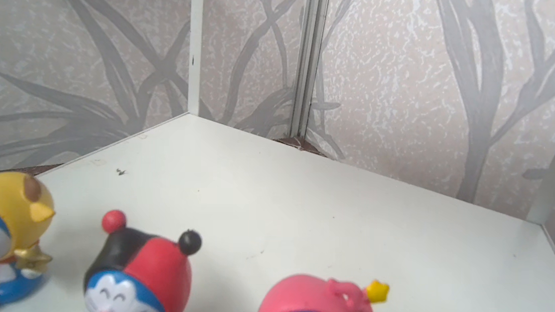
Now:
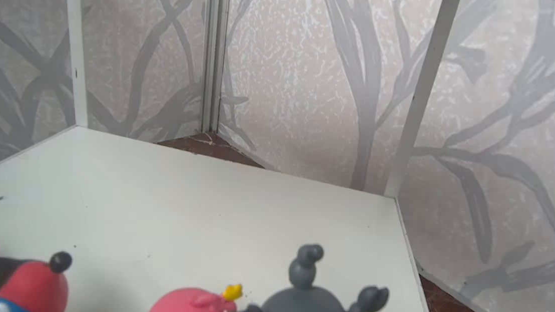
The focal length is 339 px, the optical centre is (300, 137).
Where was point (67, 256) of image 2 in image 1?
[197, 237]
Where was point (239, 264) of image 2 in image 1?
[362, 277]
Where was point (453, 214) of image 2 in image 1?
out of view
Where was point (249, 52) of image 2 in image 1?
[344, 56]
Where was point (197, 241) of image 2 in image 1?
[312, 243]
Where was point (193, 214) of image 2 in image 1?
[305, 212]
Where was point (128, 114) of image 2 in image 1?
[225, 113]
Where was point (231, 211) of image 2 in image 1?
[345, 215]
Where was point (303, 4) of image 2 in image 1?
[409, 4]
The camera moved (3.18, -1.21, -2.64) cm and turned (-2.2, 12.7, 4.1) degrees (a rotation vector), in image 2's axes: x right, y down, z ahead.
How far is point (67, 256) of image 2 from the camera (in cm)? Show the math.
Same point in image 1: (197, 237)
Lens distortion: small, but non-square pixels can throw off triangulation
Depth by eye ≈ 12.0 cm
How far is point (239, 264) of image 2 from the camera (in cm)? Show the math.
Same point in image 1: (362, 277)
Lens distortion: small, but non-square pixels can throw off triangulation
Depth by eye ≈ 19.4 cm
